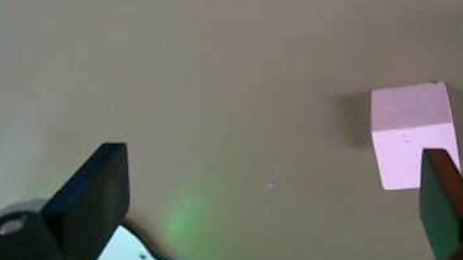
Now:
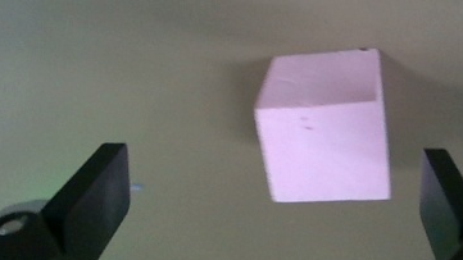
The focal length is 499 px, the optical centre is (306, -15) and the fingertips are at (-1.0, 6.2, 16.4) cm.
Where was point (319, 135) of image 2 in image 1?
[414, 145]
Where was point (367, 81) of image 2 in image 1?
[442, 107]
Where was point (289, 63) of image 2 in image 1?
[384, 95]
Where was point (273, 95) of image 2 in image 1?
[379, 120]
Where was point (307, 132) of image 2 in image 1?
[405, 144]
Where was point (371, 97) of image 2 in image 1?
[447, 120]
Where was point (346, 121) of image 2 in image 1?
[431, 136]
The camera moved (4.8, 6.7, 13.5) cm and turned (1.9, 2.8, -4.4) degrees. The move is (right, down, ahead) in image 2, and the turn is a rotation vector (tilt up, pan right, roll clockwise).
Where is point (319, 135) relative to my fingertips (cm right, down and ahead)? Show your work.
In image 1: (414, 145)
Lens distortion: small
Without the rotation = (414, 145) rotated by (-1.9, -2.8, 4.4) degrees = (377, 169)
Disparity in x = 377 − 319 = 58 px
Pixels from centre = 377 − 306 = 71 px
Depth = (focal length × move right − pixels from centre × move ahead) / disparity = (499 × 4.8 − 71 × 13.5) / 58 = (2395.2 − 958.5) / 58 = 1436.7 / 58 = 24.8 cm
Right of the camera = (x − centre x) × depth / focal length = (319 − 306) × 24.8 / 499 = 0.6 cm
Down from the camera = (y − centre y) × depth / focal length = (135 − (-15)) × 24.8 / 499 = 7.5 cm
Offset = (right, down, depth) − fingertips = (0.6, 7.5, 24.8) − (-1.0, 6.2, 16.4) = (1.6, 1.3, 8.4) cm
Would closing now pinch that exact spot? no
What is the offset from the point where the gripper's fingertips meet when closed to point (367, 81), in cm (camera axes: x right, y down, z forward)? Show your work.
In image 1: (442, 107)
Lens distortion: small
Without the rotation = (442, 107) rotated by (-1.9, -2.8, 4.4) degrees = (407, 132)
Disparity in y = 132 − 81 = 51 px
Pixels from centre = 132 − (-15) = 147 px
Depth = (focal length × move down − pixels from centre × move ahead) / disparity = (499 × 6.7 − 147 × 13.5) / 51 = (3343.3 − 1984.5) / 51 = 1358.8 / 51 = 26.6 cm
Right of the camera = (x − centre x) × depth / focal length = (367 − 306) × 26.6 / 499 = 3.3 cm
Down from the camera = (y − centre y) × depth / focal length = (81 − (-15)) × 26.6 / 499 = 5.1 cm
Offset = (right, down, depth) − fingertips = (3.3, 5.1, 26.6) − (-1.0, 6.2, 16.4) = (4.3, -1.1, 10.2) cm
Would closing now pinch that exact spot? no
